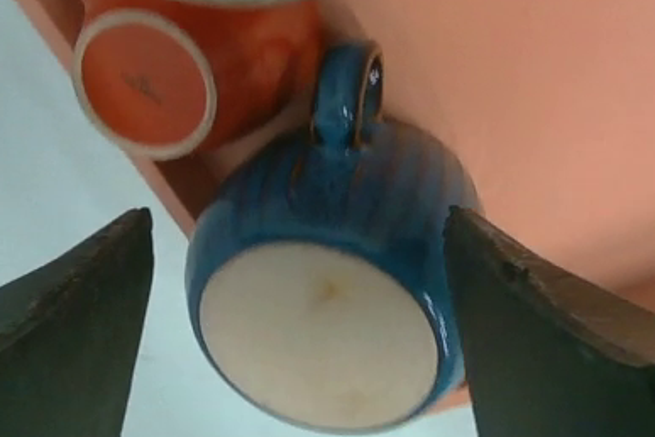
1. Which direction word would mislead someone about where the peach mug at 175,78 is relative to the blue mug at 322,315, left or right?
right
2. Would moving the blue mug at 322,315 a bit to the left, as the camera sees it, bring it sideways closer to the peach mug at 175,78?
yes
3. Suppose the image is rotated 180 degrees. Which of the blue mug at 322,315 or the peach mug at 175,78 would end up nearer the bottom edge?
the peach mug
